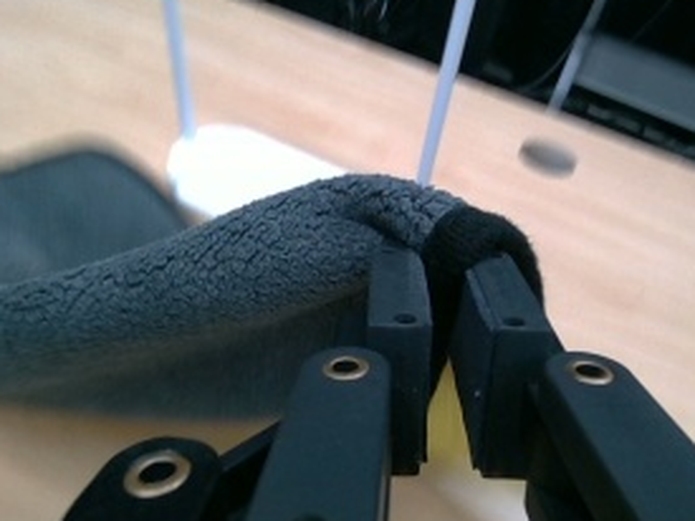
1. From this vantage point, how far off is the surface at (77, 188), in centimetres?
About 32.6 cm.
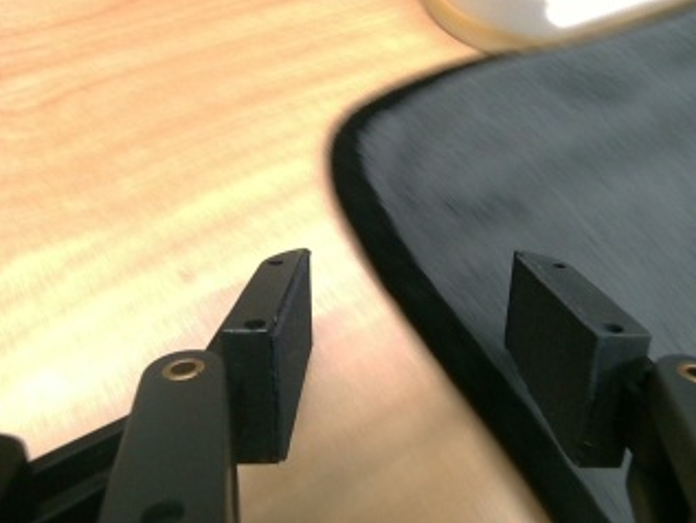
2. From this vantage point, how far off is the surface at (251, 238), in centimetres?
About 12.5 cm.
